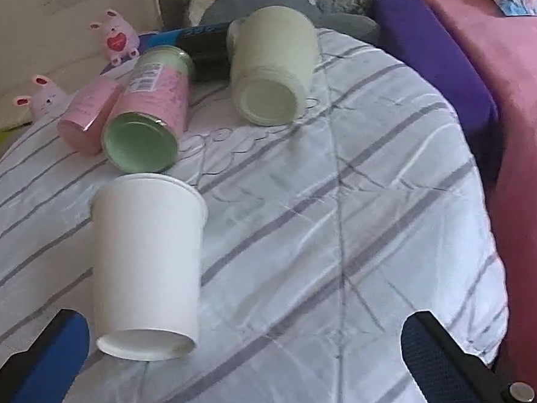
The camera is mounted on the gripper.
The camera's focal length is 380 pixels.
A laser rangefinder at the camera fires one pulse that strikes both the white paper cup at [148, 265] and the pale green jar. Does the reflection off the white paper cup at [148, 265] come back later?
no
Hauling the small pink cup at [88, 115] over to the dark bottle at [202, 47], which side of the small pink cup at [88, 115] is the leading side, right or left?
right
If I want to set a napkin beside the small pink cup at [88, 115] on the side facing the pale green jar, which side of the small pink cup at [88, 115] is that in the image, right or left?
right
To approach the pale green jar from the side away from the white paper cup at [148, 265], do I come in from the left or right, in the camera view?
right
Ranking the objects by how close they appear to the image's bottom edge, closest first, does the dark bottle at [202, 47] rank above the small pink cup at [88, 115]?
no
